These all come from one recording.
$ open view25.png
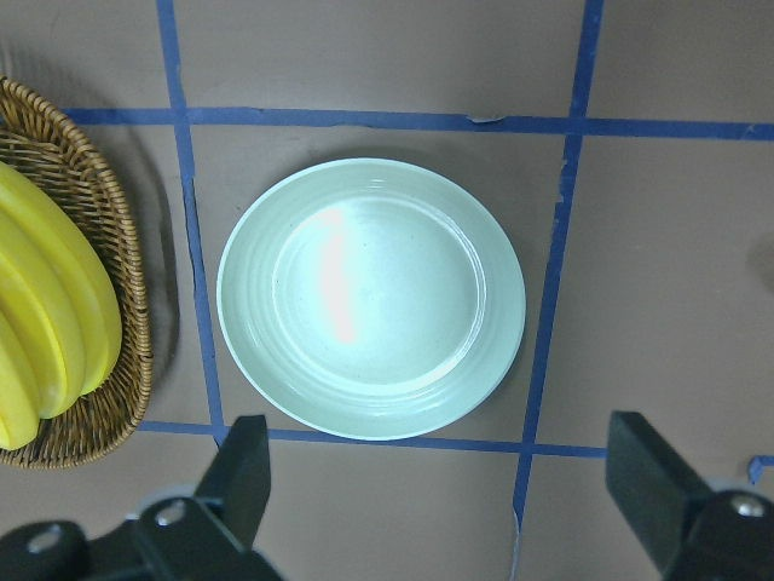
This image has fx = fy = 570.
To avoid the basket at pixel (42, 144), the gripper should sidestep right.
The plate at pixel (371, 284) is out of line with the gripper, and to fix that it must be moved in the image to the right.
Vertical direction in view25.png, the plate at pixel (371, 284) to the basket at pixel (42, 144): up.
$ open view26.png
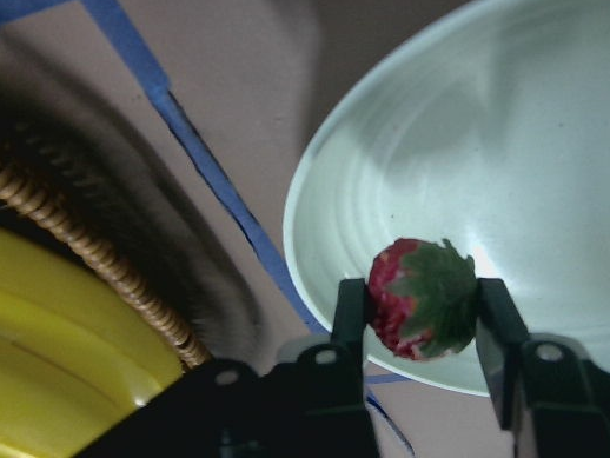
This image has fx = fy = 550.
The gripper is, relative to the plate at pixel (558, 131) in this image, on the left.
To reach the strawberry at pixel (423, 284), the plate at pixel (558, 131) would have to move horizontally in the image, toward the left.
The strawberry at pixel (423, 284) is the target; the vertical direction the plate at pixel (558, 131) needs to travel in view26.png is down.
